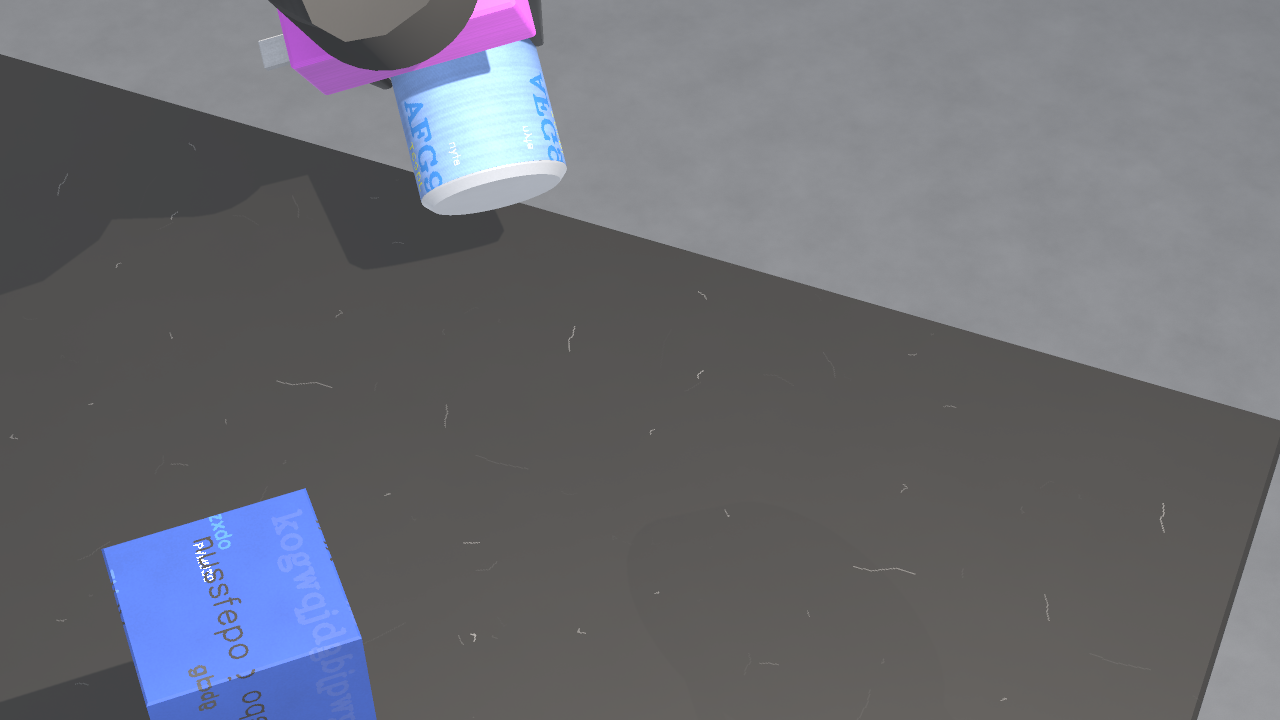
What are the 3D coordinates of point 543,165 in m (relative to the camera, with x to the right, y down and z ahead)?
(-0.042, -0.084, 0.978)

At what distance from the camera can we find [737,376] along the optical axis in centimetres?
107.7

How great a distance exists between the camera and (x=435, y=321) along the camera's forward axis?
3.627 ft

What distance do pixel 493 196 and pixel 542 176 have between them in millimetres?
28

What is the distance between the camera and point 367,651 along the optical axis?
97.1 centimetres

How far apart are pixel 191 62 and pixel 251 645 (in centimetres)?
158.3

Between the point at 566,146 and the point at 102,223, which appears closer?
the point at 102,223

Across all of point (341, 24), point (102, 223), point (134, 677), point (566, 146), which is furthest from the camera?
point (566, 146)

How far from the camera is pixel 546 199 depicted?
2.09 m

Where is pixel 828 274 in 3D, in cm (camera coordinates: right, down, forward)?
(16.9, -7.6, 201.9)

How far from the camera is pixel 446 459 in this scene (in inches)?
41.13

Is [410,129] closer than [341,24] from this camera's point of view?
No

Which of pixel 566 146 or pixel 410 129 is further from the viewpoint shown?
pixel 566 146

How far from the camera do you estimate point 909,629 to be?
3.196 ft

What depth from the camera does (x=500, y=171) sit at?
0.97 metres

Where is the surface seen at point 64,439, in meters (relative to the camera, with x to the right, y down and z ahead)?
(-0.269, 0.037, 1.057)

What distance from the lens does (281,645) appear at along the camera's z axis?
73.6 centimetres

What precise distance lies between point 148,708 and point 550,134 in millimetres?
358

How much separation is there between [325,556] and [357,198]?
43.5 cm

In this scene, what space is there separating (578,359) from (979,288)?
38.48 inches

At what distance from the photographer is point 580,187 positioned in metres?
2.10

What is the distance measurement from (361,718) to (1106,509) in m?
0.40

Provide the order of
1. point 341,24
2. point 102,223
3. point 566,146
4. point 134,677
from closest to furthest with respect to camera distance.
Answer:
point 341,24 → point 134,677 → point 102,223 → point 566,146
